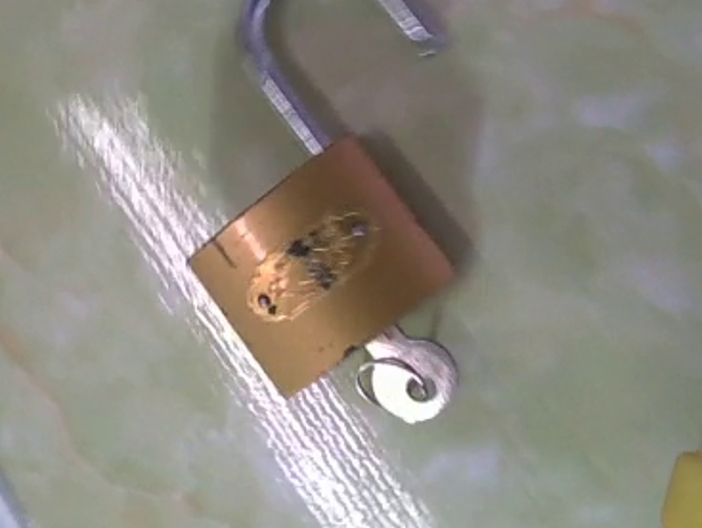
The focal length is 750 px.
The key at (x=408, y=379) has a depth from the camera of 17.3 cm.
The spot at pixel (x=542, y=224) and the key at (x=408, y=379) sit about 4.6 cm from each other.
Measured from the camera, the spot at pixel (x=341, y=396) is 18.1 cm away.
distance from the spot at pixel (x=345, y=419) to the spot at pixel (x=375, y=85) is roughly 7.9 cm
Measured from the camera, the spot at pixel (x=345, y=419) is 18.1 cm away.
